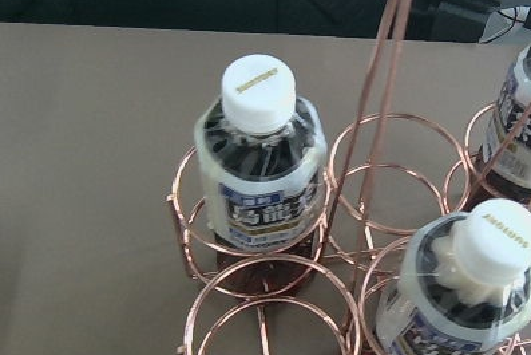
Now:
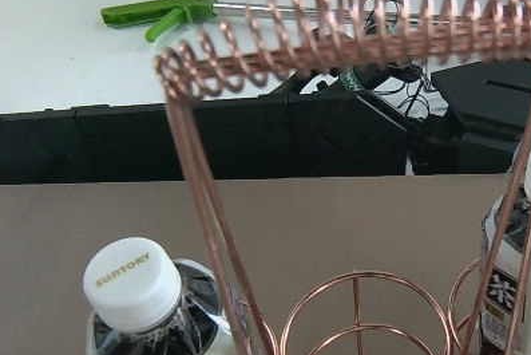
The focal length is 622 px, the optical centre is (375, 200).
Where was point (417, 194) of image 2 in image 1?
[401, 58]
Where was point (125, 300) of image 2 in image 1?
[261, 106]
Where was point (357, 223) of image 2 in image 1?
[346, 79]
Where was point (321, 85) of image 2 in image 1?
out of view
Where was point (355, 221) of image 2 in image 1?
[344, 78]
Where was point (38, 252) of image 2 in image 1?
[31, 90]
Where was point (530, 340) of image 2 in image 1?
out of view
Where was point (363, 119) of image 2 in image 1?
out of view
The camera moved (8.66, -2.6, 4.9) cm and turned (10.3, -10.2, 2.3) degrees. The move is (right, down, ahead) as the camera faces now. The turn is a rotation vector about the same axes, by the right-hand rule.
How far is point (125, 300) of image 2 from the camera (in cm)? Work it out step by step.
In image 1: (261, 106)
Lens distortion: small
Without the rotation = (261, 106) rotated by (-10.3, 10.2, -2.3) degrees = (372, 222)
Disparity in x = 372 − 125 = 247 px
Pixels from centre = 372 − 375 = -3 px
Depth = (focal length × move right − pixels from centre × move ahead) / disparity = (622 × 8.66 − (-3) × 4.9) / 247 = (5386.52 − (-14.7)) / 247 = 5401.22 / 247 = 21.9 cm
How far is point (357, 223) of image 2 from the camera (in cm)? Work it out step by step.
In image 1: (346, 79)
Lens distortion: small
Without the rotation = (346, 79) rotated by (-10.3, 10.2, -2.3) degrees = (454, 191)
Disparity in x = 454 − 357 = 97 px
Pixels from centre = 454 − 375 = 79 px
Depth = (focal length × move right − pixels from centre × move ahead) / disparity = (622 × 8.66 − 79 × 4.9) / 97 = (5386.52 − 387.1) / 97 = 4999.42 / 97 = 51.5 cm
